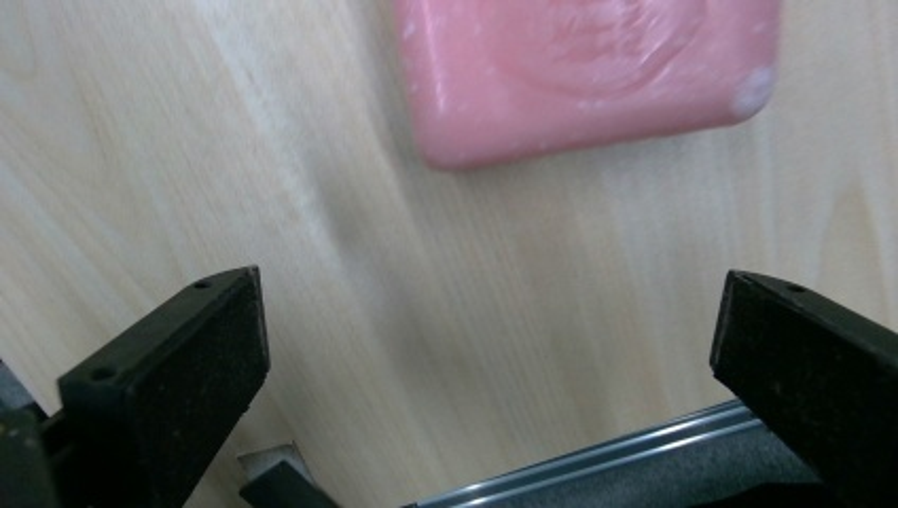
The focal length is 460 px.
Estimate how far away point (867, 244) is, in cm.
13.4
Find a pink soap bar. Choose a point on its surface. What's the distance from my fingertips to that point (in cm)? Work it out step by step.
Where the fingertips would meet: at (484, 280), depth ≈ 11.2 cm
Pink soap bar: at (541, 77), depth ≈ 9.1 cm
Forward = object depth − fingertip depth = 9.1 − 11.2 = -2.1 cm
Right of the fingertips ≈ 1.0 cm
Down from the fingertips ≈ -4.1 cm
Total distance = √(forward² + right² + down²) = √((-2.1)² + 1.0² + (-4.1)²) = 4.7 cm
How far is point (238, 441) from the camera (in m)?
0.155
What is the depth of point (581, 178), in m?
0.127
